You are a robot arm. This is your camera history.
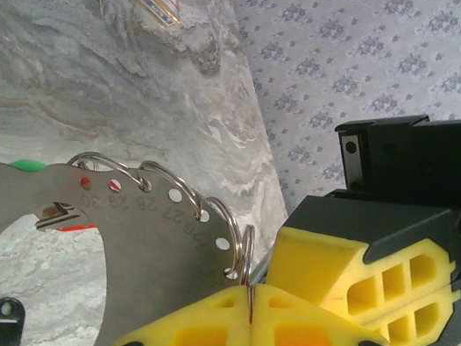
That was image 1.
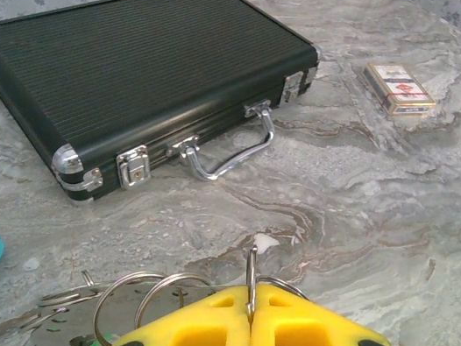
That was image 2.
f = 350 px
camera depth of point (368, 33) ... 558 mm
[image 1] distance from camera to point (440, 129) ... 120 mm
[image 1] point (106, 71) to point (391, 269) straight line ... 279 mm
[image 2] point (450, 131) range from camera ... 418 mm
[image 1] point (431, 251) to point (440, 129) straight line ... 44 mm
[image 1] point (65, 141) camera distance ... 249 mm
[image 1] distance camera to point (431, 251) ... 107 mm
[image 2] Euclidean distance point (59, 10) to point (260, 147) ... 253 mm
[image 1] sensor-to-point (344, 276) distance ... 97 mm
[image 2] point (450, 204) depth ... 341 mm
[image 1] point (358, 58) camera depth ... 674 mm
